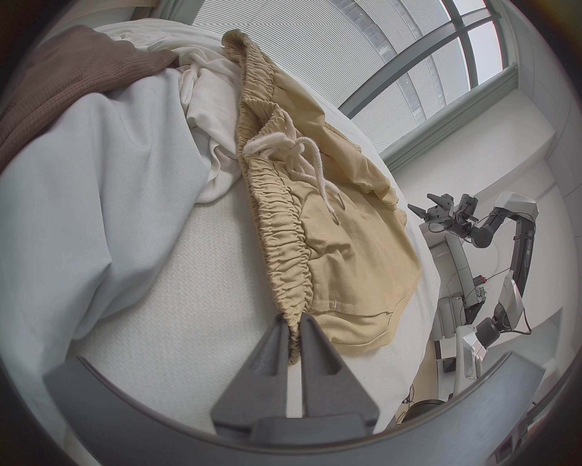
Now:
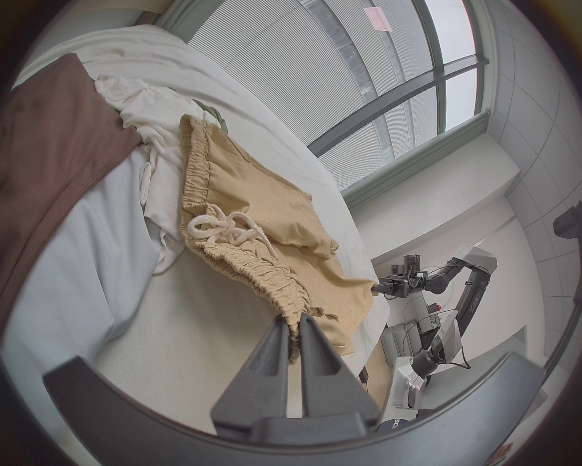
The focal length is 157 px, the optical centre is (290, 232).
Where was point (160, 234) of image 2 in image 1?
[209, 146]
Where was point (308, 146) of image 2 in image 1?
[338, 108]
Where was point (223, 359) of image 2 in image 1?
hidden
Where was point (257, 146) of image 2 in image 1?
hidden
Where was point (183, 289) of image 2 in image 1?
[247, 224]
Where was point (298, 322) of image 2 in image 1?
on the gripper
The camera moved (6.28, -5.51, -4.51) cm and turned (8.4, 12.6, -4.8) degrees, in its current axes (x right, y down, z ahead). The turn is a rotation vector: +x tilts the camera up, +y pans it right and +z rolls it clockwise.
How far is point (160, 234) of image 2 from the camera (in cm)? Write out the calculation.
Same point in image 1: (209, 146)
Lens distortion: too large to triangulate
Depth by eye ≈ 13.4 cm
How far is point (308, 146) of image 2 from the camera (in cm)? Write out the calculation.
Same point in image 1: (338, 108)
Lens distortion: too large to triangulate
Depth by eye ≈ 142.2 cm
